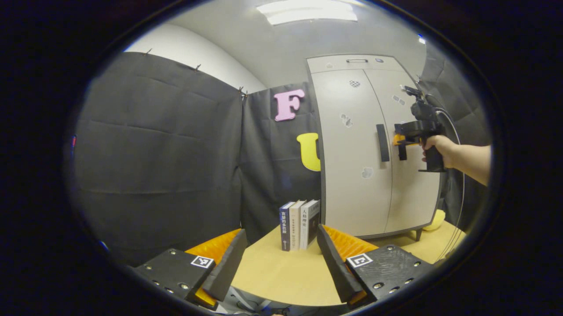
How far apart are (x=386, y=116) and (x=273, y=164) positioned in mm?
941

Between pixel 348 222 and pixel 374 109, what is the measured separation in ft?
1.68

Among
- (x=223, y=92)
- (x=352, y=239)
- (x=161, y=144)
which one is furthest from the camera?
(x=223, y=92)

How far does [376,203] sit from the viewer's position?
1.347 feet

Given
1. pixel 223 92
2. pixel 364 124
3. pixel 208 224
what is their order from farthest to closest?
pixel 223 92 → pixel 208 224 → pixel 364 124

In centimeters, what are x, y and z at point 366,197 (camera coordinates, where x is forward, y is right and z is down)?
(43.1, 31.5, 15.5)

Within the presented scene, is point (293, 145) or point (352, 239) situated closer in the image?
point (352, 239)

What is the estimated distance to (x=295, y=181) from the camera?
45.32 inches

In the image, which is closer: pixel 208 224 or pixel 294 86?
pixel 208 224

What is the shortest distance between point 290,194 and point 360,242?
110.1 centimetres

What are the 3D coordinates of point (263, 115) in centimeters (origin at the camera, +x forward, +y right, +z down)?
(123.7, -15.8, -48.0)

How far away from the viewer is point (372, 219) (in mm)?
409

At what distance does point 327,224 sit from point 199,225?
2.727 ft

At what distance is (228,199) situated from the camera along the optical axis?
1.02 m

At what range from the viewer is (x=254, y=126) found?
1219 millimetres

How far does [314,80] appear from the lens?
0.54m

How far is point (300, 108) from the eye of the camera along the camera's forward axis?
3.783 feet

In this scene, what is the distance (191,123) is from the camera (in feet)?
2.64

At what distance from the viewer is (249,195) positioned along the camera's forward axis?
118.0cm

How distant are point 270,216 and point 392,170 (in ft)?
3.61

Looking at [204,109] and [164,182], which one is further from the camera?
[204,109]

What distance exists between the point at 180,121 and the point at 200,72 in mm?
574

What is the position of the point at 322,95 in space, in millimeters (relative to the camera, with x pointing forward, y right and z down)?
(523, 177, -319)
